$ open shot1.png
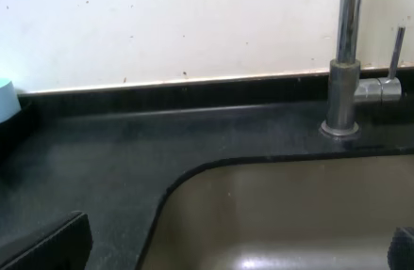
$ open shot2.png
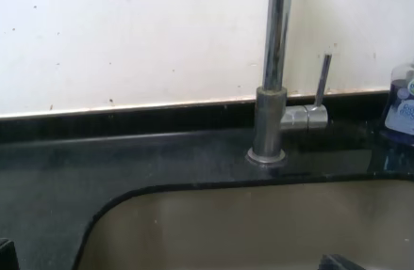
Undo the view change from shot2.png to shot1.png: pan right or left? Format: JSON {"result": "right"}
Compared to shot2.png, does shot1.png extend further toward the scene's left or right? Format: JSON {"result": "left"}
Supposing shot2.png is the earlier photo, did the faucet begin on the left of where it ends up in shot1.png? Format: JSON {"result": "yes"}
